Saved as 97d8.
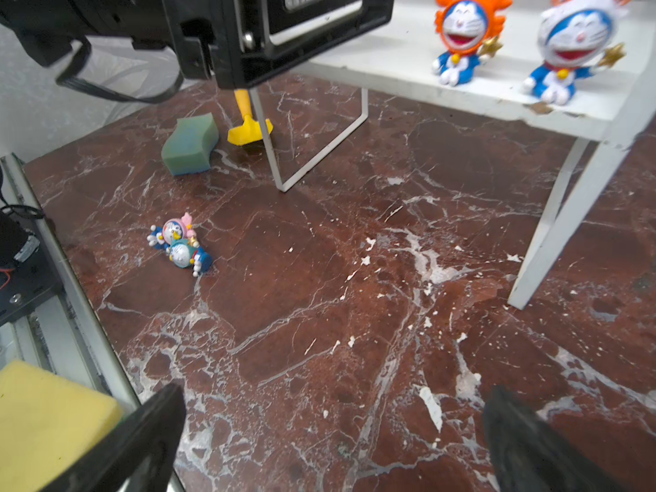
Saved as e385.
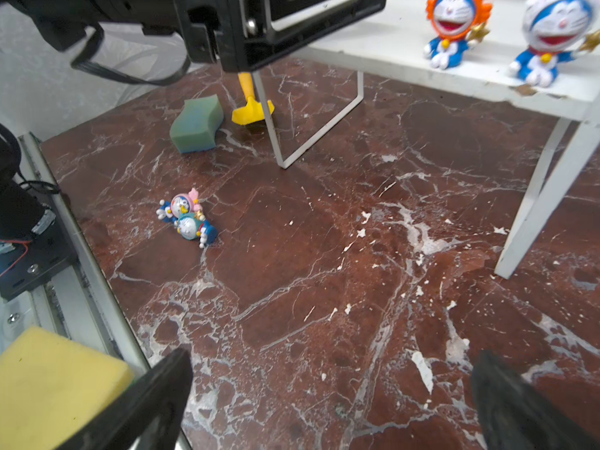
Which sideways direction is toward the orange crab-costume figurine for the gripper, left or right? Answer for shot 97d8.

Right.

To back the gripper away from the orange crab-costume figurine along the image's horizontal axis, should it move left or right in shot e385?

Left.

